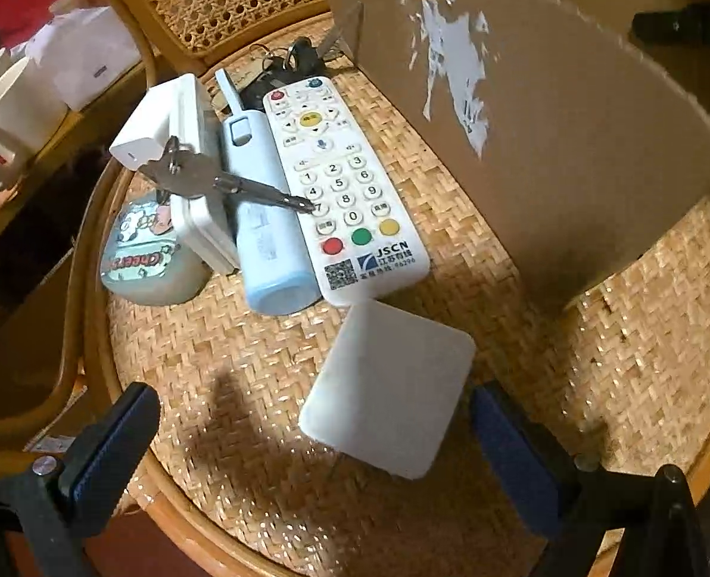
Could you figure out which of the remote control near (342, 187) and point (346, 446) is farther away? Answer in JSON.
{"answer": "remote control near (342, 187)"}
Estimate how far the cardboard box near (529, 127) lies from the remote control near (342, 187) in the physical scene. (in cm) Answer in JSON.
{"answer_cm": 8.4}
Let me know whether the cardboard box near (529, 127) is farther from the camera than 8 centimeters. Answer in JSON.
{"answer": true}
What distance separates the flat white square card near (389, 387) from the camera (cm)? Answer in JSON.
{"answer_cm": 11.3}
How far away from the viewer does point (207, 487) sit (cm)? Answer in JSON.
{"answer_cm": 13.4}
